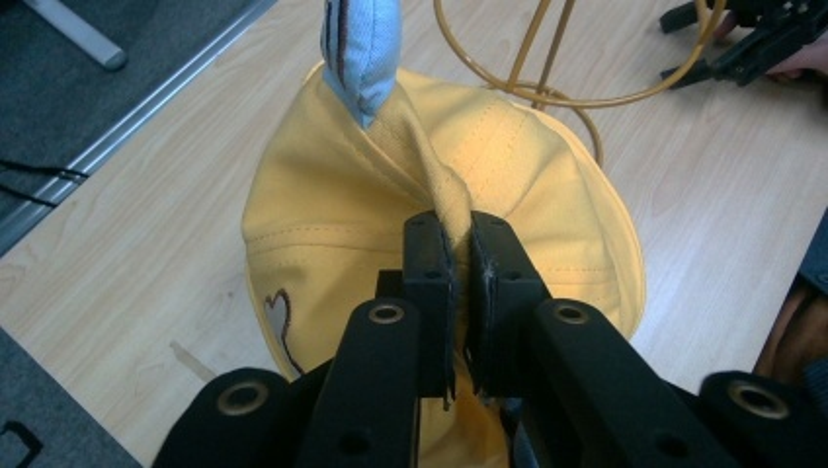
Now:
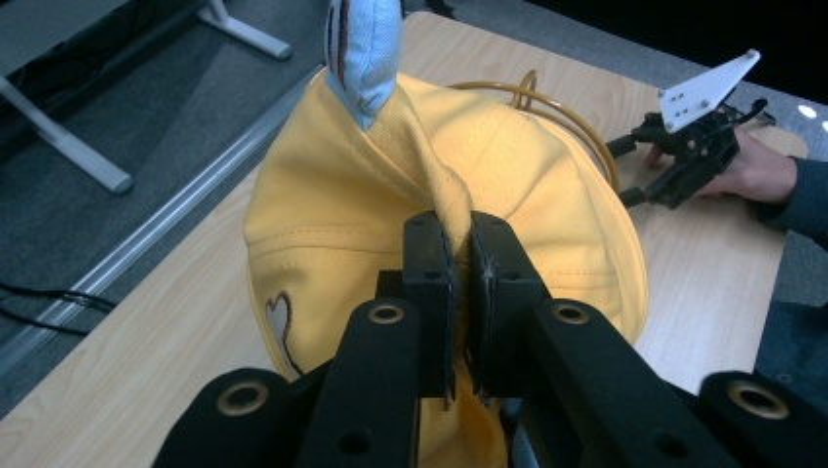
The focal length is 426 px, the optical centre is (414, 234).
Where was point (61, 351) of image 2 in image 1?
hidden
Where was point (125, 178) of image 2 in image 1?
[117, 52]
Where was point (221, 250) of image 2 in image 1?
[222, 106]
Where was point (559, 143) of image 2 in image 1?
moved
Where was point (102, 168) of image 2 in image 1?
[91, 39]
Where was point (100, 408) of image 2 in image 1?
[96, 261]
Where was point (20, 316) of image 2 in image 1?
[17, 191]
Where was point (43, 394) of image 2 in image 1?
[35, 243]
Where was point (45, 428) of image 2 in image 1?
[40, 275]
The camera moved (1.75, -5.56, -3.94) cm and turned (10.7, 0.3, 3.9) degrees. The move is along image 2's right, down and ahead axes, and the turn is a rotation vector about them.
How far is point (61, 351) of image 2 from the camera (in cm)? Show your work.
In image 1: hidden, so can't triangulate
Depth by eye ≈ 107.3 cm
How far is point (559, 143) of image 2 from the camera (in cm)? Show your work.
In image 1: it moved, so can't triangulate
Depth by eye ≈ 16.3 cm
